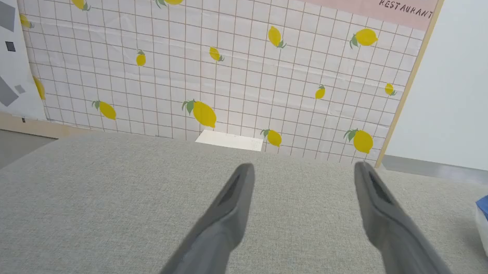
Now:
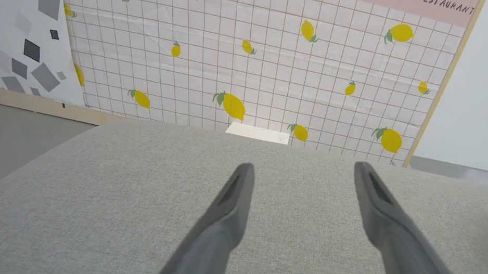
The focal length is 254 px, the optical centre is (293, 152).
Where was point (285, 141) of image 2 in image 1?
[258, 147]
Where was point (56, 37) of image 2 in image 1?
[12, 49]
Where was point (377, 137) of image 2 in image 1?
[349, 139]
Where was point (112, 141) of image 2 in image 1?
[68, 156]
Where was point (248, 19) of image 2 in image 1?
[214, 26]
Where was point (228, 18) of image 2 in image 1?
[194, 26]
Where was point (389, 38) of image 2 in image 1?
[354, 43]
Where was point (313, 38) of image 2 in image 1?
[280, 44]
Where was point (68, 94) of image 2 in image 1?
[28, 108]
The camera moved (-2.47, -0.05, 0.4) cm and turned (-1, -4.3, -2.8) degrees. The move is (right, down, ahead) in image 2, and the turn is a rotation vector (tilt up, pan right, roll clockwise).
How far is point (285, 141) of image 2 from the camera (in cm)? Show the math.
Same point in image 1: (258, 147)
Lens distortion: small
Corrected for the turn = (258, 147) rotated by (1, 4.3, 2.8) degrees = (278, 141)
Disparity in x = 278 − 285 = -7 px, too small to triangulate
Depth ≈ 91.2 cm
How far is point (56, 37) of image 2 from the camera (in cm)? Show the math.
Same point in image 1: (12, 49)
Lens distortion: too large to triangulate
Depth ≈ 83.6 cm
